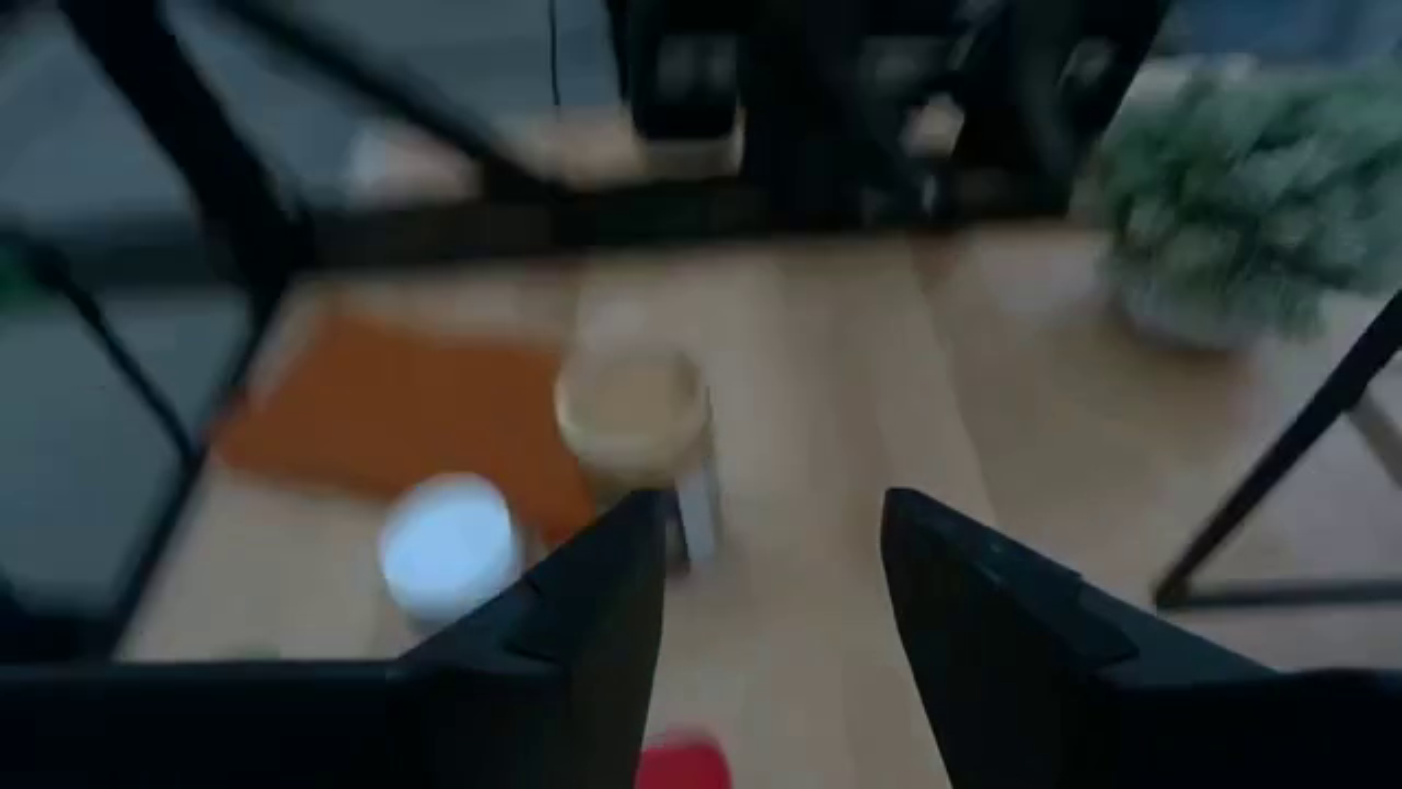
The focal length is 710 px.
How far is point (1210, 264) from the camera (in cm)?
32.8
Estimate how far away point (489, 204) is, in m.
0.509
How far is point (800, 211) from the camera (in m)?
0.481
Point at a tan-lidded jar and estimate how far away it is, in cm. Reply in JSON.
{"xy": [629, 386], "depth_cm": 27.5}
